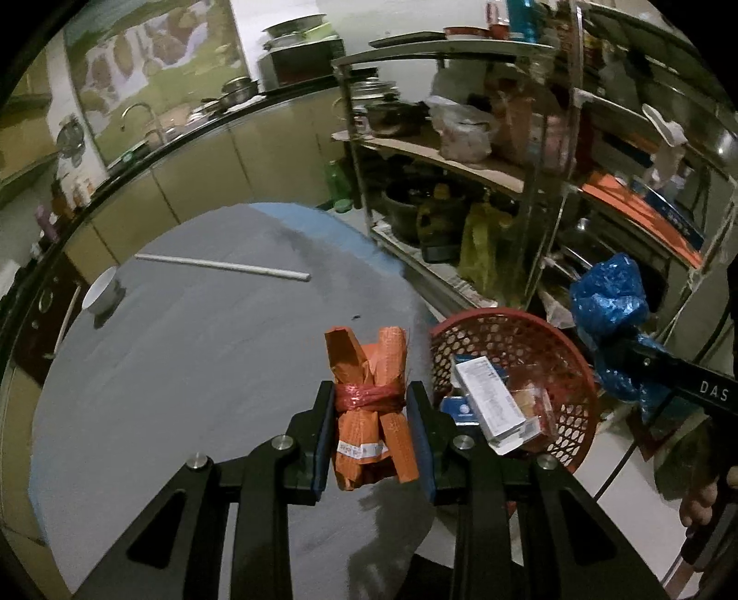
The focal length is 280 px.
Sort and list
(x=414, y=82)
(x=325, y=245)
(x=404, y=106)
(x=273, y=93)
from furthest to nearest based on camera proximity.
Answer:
(x=273, y=93) → (x=414, y=82) → (x=404, y=106) → (x=325, y=245)

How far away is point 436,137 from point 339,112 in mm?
847

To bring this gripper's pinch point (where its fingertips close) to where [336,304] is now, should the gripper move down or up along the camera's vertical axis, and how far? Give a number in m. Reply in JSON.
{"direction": "up", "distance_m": 0.049}

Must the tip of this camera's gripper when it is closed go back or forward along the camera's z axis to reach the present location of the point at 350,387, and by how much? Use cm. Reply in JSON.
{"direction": "back", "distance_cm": 2.2}

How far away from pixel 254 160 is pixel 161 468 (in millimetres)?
1417

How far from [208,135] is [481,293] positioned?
4.481 ft

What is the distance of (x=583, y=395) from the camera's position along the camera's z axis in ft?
0.876

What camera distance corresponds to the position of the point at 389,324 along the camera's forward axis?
0.286 metres

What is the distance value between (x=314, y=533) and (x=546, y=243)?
637mm

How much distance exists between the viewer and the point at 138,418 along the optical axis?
25.7 centimetres

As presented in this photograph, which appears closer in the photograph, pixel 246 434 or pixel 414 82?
pixel 246 434

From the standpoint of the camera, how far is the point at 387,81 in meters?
0.960

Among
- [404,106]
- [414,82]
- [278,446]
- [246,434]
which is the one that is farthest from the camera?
[414,82]

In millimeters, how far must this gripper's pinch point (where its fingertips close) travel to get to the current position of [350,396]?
25

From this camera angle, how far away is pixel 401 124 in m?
0.737

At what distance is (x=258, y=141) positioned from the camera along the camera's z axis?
3.744 feet

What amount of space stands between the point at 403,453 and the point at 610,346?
16.0 centimetres

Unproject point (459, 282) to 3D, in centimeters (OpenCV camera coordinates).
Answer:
(28.5, -10.8, 85.5)

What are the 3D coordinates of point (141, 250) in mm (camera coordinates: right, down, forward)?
(-596, -174, 554)

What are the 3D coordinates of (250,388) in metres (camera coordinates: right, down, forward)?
(-0.122, 0.074, 0.270)

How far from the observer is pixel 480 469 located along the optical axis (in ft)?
0.215

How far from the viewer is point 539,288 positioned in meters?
0.617

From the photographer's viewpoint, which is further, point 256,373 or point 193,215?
point 193,215

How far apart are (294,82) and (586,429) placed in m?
1.809

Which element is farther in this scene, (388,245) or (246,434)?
(388,245)

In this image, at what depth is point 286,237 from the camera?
0.422 meters

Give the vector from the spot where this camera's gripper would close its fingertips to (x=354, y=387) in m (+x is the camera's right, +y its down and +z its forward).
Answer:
(-0.005, -0.007, -0.022)
